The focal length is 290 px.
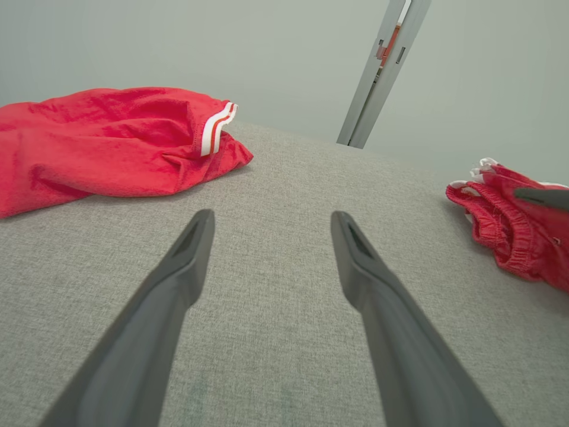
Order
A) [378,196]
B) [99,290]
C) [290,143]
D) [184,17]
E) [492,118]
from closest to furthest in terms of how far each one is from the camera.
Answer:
[99,290], [378,196], [290,143], [184,17], [492,118]

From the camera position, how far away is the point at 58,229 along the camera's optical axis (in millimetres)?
199

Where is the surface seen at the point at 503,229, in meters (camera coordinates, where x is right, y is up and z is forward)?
(0.211, -0.016, 0.290)

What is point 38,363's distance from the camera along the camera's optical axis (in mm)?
142

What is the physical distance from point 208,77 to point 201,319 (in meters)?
0.644

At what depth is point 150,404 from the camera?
61mm

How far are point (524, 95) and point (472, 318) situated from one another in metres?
0.706

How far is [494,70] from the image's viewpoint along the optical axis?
0.651 m

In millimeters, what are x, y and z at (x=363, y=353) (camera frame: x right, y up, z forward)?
(51, -91, 193)

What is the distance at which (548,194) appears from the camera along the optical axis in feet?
0.859

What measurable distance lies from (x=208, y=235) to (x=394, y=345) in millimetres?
62

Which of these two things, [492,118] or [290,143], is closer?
[290,143]

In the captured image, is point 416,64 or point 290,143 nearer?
point 290,143

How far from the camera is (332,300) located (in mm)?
214

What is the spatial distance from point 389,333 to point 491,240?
0.930ft

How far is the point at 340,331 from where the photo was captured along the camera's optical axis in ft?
0.655

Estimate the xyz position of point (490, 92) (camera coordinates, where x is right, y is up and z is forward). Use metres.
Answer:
(0.478, 0.282, 0.681)

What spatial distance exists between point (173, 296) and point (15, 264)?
17.9 centimetres

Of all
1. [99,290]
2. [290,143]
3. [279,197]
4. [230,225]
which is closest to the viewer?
[99,290]

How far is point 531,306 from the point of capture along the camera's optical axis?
10.33 inches

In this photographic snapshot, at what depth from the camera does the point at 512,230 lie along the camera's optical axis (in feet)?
0.930

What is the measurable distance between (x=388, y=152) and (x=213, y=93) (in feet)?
1.573

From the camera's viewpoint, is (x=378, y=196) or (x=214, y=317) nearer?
(x=214, y=317)
